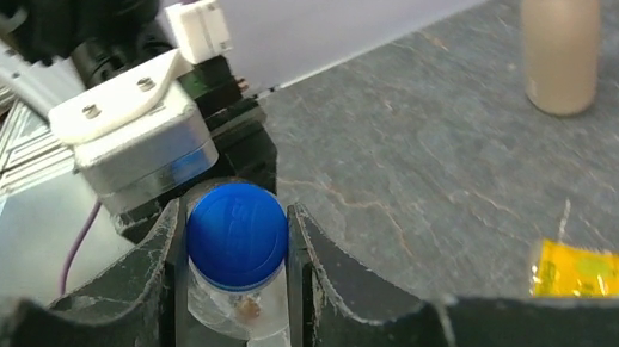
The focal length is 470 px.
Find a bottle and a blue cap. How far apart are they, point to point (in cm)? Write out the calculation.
Bottle: at (561, 0), depth ≈ 40.7 cm
Blue cap: at (237, 223), depth ≈ 13.1 cm
Difference across the image ≈ 32.0 cm
Depth difference = 40.7 − 13.1 = 27.6 cm
Total distance = √(difference across the image² + depth difference²) = √(32.0² + 27.6²) = 42.3 cm
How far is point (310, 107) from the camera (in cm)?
67.6
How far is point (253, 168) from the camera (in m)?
0.205
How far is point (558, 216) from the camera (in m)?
0.420
